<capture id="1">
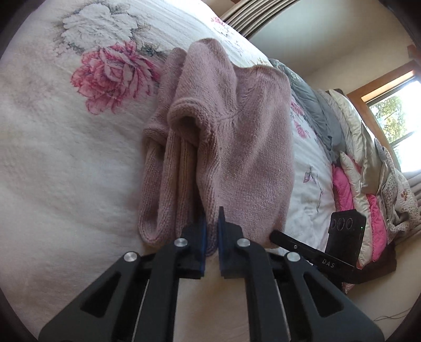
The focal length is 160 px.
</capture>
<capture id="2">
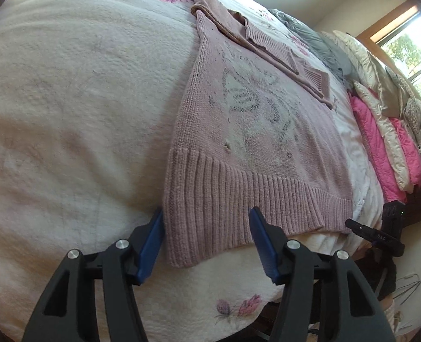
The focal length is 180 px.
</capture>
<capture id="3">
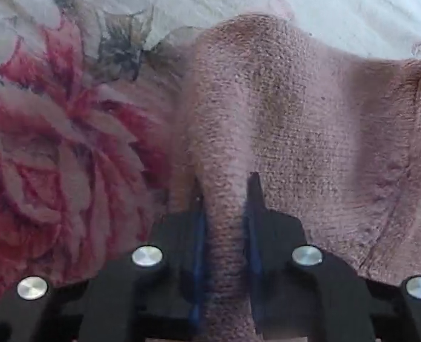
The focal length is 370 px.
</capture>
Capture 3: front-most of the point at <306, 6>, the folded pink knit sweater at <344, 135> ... the folded pink knit sweater at <344, 135>
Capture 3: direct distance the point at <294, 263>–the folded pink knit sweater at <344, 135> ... 9.4cm
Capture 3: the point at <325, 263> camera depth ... 7.3cm
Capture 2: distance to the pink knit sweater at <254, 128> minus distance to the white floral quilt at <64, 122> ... 12.7cm
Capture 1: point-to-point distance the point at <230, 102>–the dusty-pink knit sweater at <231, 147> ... 5.1cm
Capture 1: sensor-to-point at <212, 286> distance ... 14.5cm
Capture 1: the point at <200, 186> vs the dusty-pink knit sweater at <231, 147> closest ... the point at <200, 186>
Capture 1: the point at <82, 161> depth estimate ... 9.1cm
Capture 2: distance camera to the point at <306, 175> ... 24.5cm
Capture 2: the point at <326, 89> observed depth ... 43.5cm
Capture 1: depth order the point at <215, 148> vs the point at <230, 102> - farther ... the point at <230, 102>
